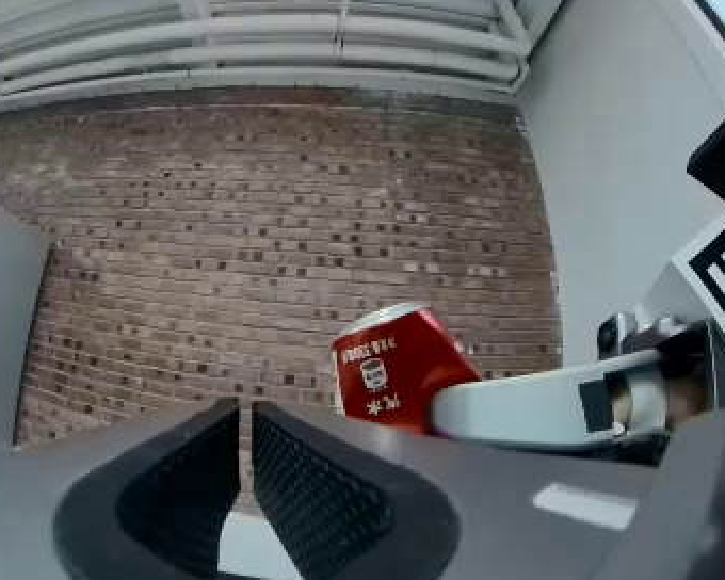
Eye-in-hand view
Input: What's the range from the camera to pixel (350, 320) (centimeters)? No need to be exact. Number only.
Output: 144
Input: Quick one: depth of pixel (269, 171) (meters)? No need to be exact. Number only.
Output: 1.49
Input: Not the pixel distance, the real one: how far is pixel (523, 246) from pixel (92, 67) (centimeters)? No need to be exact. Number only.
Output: 257
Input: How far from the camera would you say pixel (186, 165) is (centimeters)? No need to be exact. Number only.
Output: 140
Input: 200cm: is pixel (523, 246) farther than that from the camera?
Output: No.
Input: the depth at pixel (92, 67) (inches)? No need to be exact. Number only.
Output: 43
